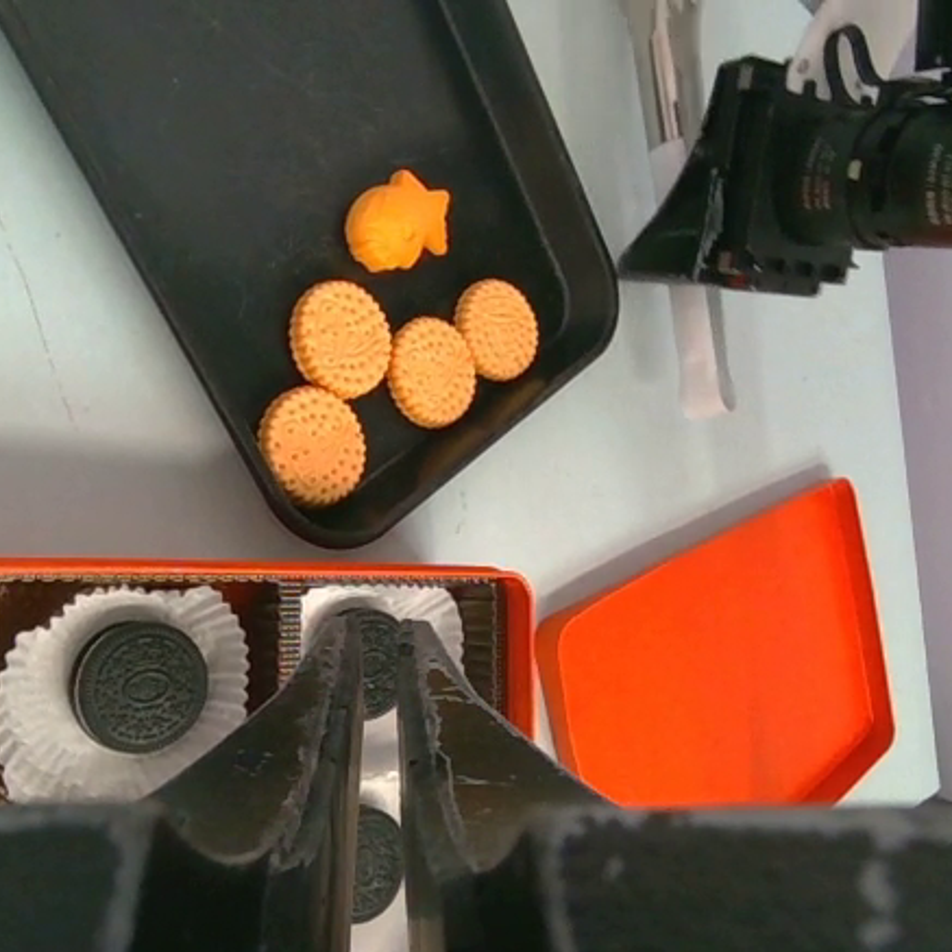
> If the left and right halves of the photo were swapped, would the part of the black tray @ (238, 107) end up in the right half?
yes
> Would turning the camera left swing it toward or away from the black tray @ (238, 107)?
toward
